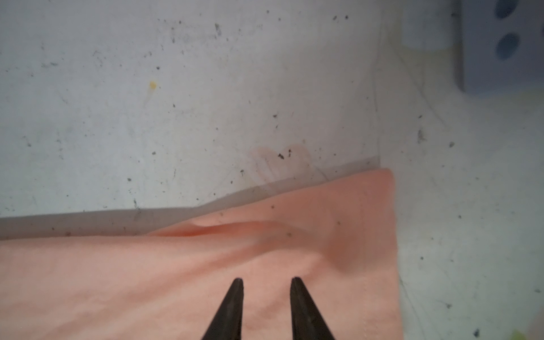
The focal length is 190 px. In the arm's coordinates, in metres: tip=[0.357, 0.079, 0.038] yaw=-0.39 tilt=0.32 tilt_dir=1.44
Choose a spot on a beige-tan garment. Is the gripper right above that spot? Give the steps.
Beige-tan garment: at (118, 287)
Where the gripper would land: (268, 258)
Gap right in the image ≈ -0.099 m
Gap up in the image ≈ -0.021 m
Image right, in the arm's axes = (cos(yaw), sin(yaw)) = (cos(-0.39), sin(-0.39)) = (0.925, -0.380)
Image up, in the arm's axes = (-sin(yaw), cos(yaw)) = (0.380, 0.925)
Move = gap right · image right + gap up · image up = -0.099 · (0.925, -0.380) + (-0.021) · (0.380, 0.925) = (-0.100, 0.018) m
Target = tip + move = (0.357, 0.079) + (-0.100, 0.018) = (0.257, 0.097) m
Distance to move = √((-0.100)² + 0.018²) = 0.102 m
Lined up (within 0.02 m)? 0.102 ≥ 0.02, so no
